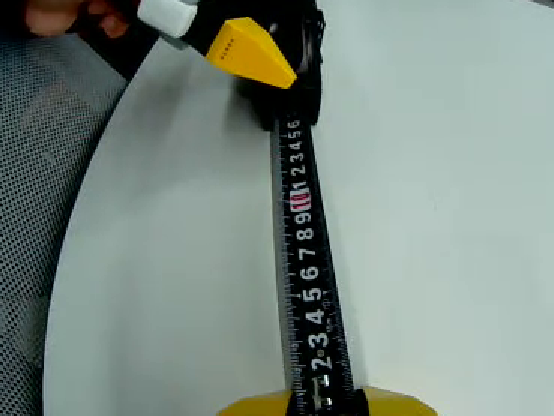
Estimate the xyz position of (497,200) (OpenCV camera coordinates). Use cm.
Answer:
(12.8, -0.8, 15.5)

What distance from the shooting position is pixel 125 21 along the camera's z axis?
0.625ft

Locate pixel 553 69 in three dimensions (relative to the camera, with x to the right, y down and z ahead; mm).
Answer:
(302, -172, 234)

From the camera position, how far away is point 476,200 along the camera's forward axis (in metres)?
0.16

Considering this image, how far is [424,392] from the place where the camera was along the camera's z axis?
10.9 centimetres

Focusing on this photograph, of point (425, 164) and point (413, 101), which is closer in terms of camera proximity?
point (425, 164)

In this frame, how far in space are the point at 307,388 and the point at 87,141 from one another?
0.918ft

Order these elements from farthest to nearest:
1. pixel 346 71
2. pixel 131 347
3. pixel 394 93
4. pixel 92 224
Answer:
pixel 346 71 > pixel 394 93 > pixel 92 224 > pixel 131 347

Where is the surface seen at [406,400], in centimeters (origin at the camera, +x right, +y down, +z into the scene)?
(4.0, 6.1, 8.2)

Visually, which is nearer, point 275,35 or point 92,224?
point 275,35

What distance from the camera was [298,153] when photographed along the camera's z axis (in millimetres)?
171

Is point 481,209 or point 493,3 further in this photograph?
point 493,3

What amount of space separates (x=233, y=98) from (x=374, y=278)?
0.17 meters

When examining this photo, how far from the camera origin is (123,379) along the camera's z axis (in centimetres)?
13.3

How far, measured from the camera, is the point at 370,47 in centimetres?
26.2

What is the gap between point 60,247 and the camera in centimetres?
21.3

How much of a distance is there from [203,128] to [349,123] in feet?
0.34

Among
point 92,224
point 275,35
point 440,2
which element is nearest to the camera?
point 275,35

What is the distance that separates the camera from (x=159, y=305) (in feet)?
0.50

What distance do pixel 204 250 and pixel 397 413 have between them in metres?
0.12

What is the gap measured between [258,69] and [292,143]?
0.150 ft

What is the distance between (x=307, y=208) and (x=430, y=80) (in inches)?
6.68

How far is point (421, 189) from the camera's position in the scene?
0.17m
